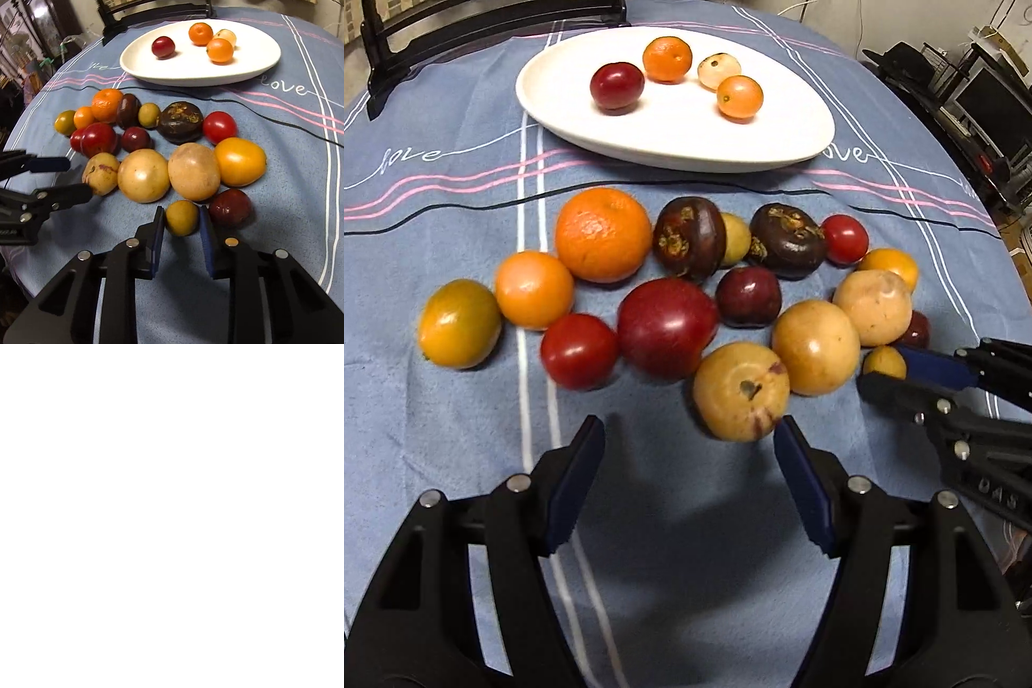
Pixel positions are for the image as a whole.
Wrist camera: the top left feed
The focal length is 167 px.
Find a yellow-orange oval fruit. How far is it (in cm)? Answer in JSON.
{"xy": [240, 161], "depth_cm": 10.8}
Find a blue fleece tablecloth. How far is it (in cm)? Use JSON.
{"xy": [306, 182], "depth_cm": 11.6}
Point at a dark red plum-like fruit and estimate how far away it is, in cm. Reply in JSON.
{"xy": [229, 206], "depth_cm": 10.6}
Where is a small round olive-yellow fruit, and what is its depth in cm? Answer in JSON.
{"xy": [182, 218], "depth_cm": 10.8}
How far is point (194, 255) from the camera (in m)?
0.112
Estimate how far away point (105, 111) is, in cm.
17.0
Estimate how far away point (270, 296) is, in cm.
5.0
